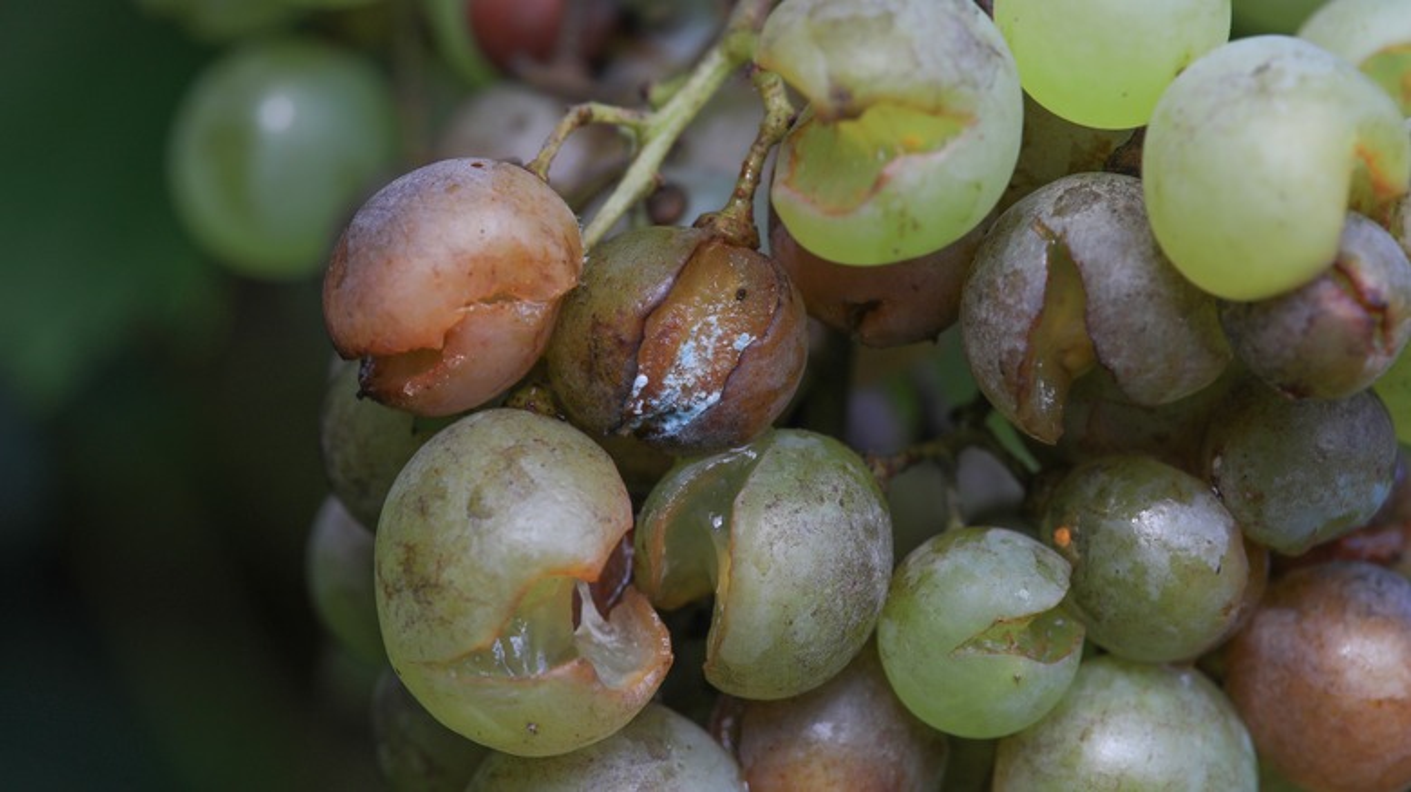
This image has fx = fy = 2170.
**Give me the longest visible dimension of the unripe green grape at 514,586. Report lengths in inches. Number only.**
0.6

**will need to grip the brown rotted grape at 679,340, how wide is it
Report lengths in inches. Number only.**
0.5

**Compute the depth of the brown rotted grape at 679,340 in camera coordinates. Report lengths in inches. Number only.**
4.0

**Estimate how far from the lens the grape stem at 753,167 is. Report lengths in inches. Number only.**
4.2

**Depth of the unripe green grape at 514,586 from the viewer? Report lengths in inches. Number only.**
3.9

